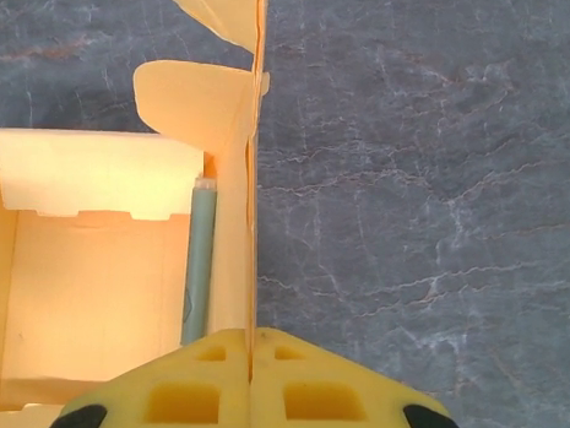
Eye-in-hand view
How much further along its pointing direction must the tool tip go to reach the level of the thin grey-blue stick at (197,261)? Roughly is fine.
About 13 cm.
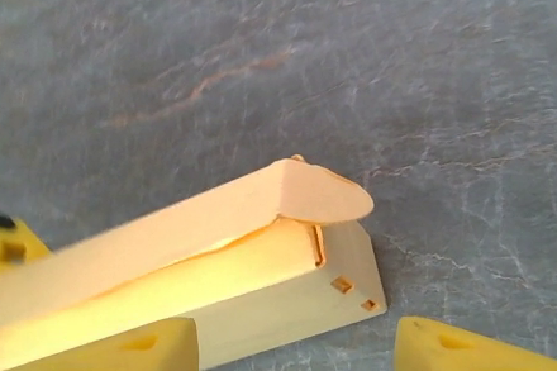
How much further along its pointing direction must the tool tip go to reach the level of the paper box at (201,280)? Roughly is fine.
About 6 cm.
